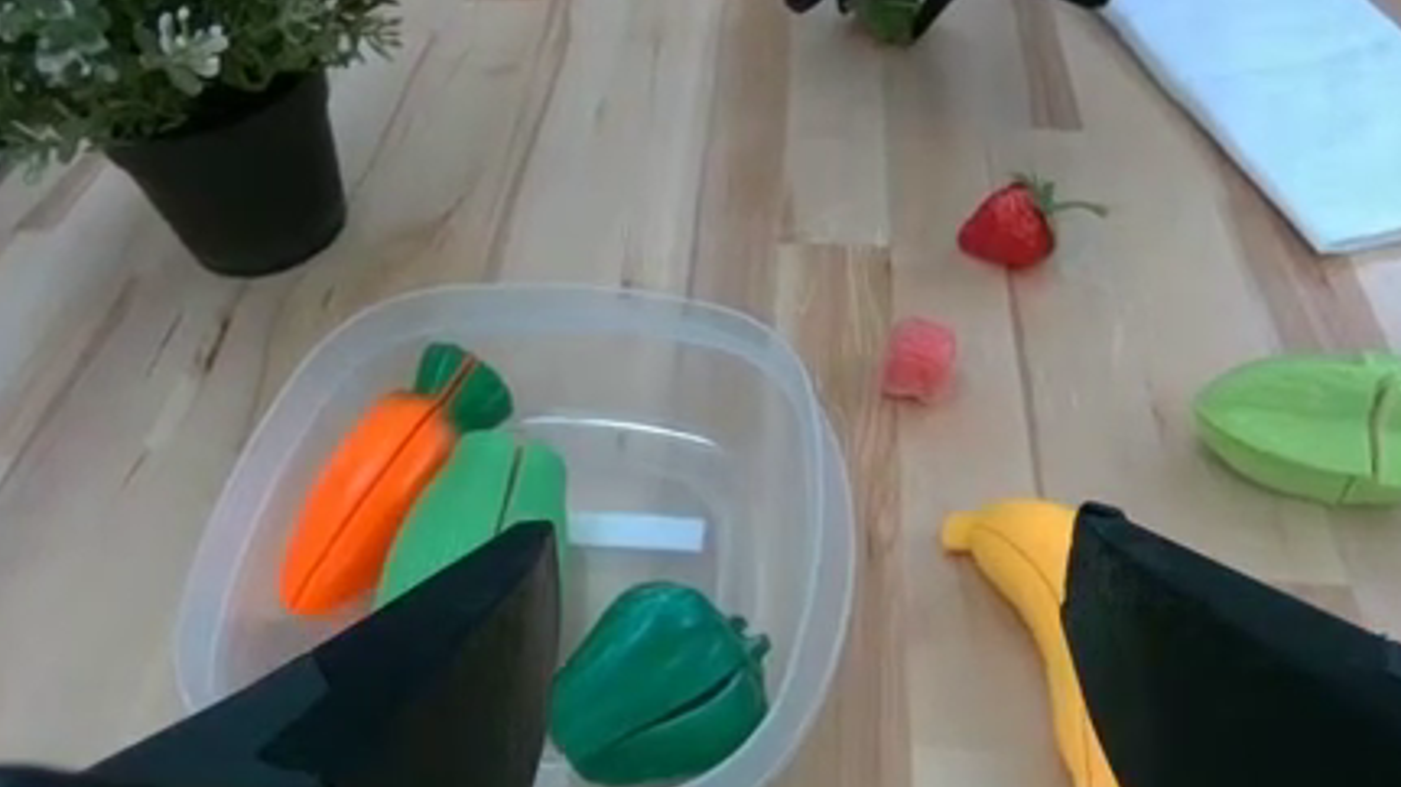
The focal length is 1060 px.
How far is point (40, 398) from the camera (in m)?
0.385
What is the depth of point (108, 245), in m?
0.441
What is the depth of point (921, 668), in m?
0.304
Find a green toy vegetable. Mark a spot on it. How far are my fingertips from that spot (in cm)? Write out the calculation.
Where the fingertips would meet: at (803, 562), depth ≈ 11.0 cm
Green toy vegetable: at (664, 681), depth ≈ 25.5 cm
Ahead = object depth - fingertip depth = 25.5 - 11.0 = 14.5 cm
Right of the fingertips ≈ -2.0 cm
Down from the fingertips ≈ 5.4 cm
Straight-line distance = √(ahead² + right² + down²) = √(14.5² + (-2.0)² + 5.4²) = 15.6 cm
